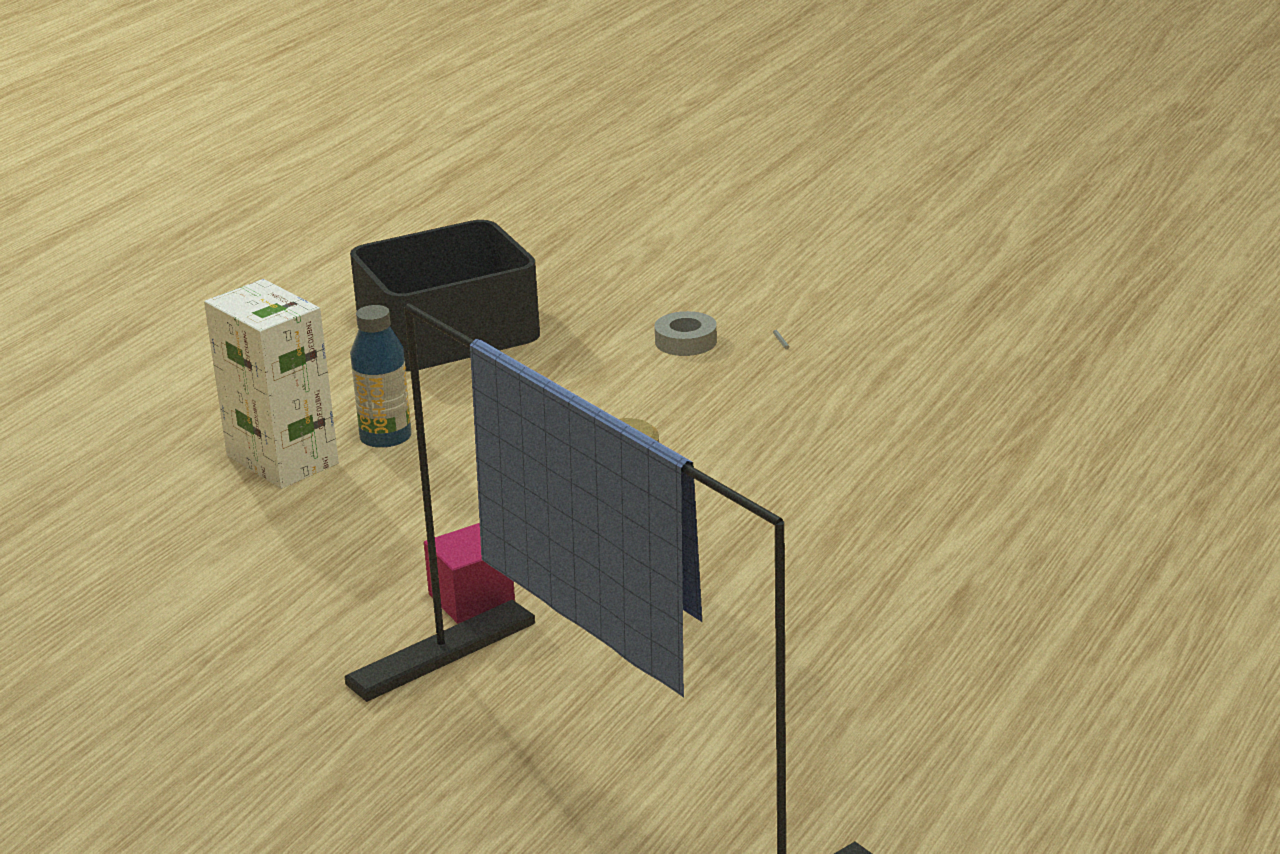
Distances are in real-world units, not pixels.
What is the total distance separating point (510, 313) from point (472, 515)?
0.327m

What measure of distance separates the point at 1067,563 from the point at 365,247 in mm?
813

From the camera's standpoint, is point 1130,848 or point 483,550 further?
point 483,550

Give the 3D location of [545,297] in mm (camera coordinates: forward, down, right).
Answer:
(2286, -136, -99)

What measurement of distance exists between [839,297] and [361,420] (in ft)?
1.776

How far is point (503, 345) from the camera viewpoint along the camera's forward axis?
2.181 m

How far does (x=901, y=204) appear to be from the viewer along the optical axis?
2.466m

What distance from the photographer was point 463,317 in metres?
2.147

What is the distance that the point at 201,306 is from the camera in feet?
7.538

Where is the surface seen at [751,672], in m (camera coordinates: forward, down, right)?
(1.682, 0.189, 0.086)

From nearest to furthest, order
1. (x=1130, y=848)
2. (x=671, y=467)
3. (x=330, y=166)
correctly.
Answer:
(x=671, y=467)
(x=1130, y=848)
(x=330, y=166)

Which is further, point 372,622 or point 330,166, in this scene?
point 330,166

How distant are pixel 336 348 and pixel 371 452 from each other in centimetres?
22.5

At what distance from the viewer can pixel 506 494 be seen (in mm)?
1530

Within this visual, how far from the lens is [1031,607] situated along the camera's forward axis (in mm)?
1746

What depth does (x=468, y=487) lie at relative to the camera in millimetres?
1946

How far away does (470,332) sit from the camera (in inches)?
84.94
